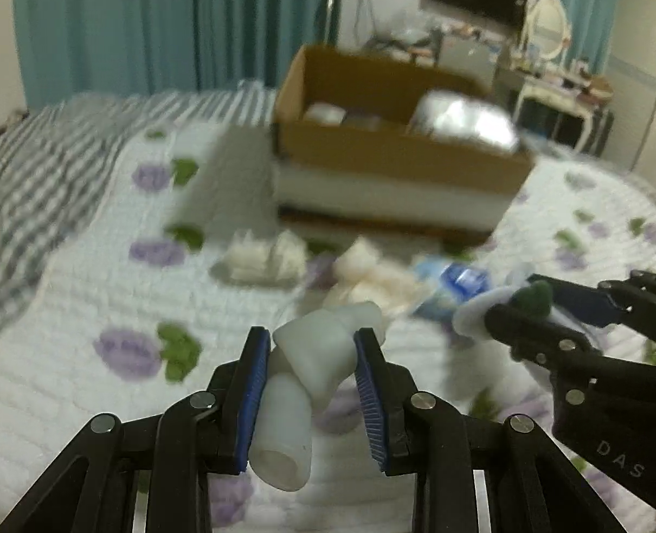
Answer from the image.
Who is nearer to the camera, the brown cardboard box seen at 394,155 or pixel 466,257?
brown cardboard box seen at 394,155
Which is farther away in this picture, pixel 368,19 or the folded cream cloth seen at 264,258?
pixel 368,19
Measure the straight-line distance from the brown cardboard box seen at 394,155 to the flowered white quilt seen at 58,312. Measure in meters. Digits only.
0.261
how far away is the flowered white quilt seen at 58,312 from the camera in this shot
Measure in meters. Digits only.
0.166
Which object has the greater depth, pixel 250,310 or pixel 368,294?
pixel 250,310
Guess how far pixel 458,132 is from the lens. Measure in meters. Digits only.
0.224
